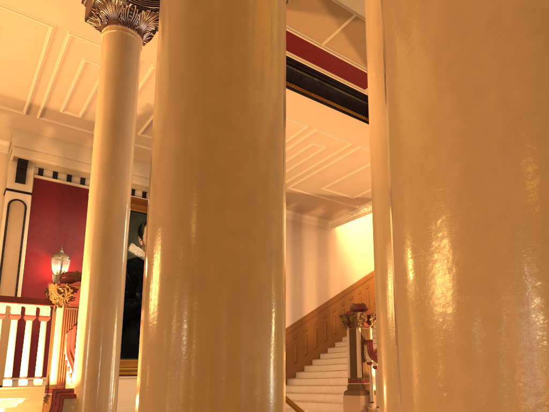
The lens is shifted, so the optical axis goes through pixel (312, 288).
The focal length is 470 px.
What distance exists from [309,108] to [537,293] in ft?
24.9

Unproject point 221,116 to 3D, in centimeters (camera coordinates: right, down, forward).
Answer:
(-22, -40, 109)

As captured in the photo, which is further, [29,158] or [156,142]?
[29,158]

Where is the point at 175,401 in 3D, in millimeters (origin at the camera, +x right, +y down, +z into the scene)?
(-279, 234, 970)

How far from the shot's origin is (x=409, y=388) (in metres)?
0.47

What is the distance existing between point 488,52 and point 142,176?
31.0 ft

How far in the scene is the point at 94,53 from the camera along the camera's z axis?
605 cm

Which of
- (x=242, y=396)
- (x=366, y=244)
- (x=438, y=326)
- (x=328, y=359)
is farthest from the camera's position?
(x=366, y=244)

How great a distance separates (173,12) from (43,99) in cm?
720

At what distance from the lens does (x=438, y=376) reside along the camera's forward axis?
16.8 inches

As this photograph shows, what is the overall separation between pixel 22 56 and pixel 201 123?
262 inches

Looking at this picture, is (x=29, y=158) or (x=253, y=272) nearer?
(x=253, y=272)

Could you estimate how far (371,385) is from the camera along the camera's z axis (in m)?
7.24

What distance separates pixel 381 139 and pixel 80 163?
8.14 metres

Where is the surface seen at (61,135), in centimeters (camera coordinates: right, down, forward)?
(-432, -264, 802)

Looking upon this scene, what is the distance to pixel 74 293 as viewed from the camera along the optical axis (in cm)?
491

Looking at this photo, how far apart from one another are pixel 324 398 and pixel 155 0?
7046mm

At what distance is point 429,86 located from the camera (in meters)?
0.47

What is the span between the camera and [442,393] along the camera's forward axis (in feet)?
1.38

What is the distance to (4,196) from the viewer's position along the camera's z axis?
8.01m

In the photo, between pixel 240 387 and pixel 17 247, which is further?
pixel 17 247

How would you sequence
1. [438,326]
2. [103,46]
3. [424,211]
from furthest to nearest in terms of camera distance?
[103,46]
[424,211]
[438,326]

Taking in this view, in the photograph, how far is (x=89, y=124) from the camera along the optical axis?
7706 millimetres
